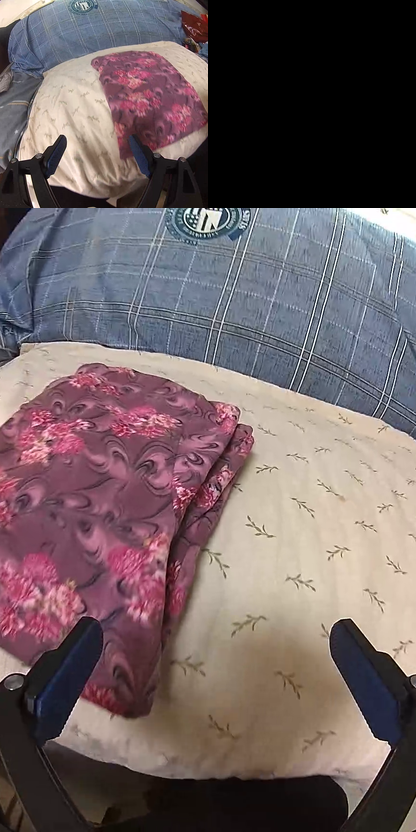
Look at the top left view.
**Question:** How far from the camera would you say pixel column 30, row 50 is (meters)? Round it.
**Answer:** ~0.43m

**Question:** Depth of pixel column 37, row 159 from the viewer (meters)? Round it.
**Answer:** ~0.06m

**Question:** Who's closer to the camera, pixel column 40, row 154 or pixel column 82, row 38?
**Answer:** pixel column 40, row 154

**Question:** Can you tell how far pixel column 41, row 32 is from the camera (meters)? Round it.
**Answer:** ~0.39m

